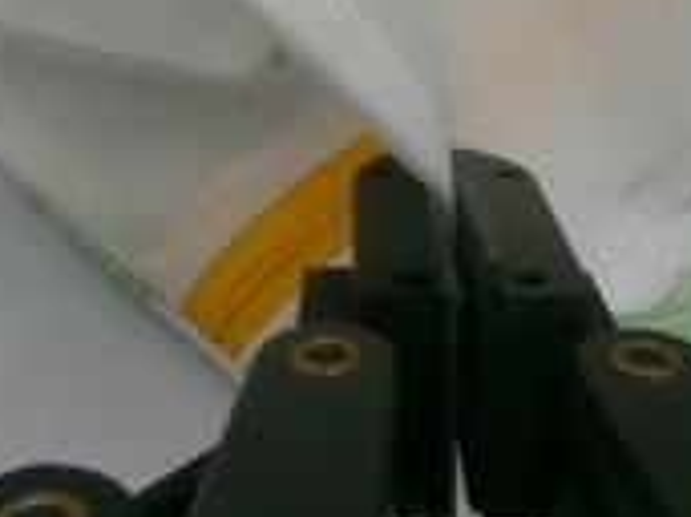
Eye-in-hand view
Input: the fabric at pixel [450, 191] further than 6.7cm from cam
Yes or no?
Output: yes
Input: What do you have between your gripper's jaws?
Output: A fold of white fabric
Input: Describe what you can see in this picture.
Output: My black gripper jaws are closed on a fold of white fabric that has a yellow strip and some green edging, lying on a pale surface.
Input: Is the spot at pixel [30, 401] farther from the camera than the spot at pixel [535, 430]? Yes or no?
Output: yes
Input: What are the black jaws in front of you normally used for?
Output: Gripping and holding things
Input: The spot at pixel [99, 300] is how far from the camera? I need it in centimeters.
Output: 13.9
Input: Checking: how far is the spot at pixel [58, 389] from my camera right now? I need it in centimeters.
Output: 13.3
